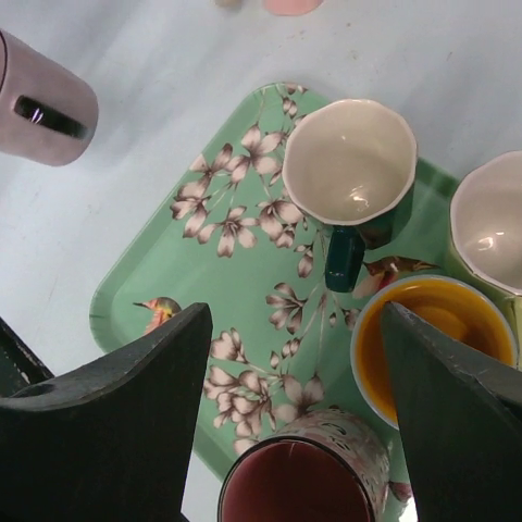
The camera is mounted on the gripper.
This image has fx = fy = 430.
How far are you from the tray at <226, 244>? Measure from the fingertips. Report lengths in cm. Answer in JSON. -> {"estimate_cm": 26}
what depth is the mauve mug at <16, 103> at
Report lengths in cm. Answer in JSON. -> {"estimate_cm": 31}
Does the mauve mug at <16, 103> lie left or right of the jaws? Answer in JSON. -> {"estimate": "left"}
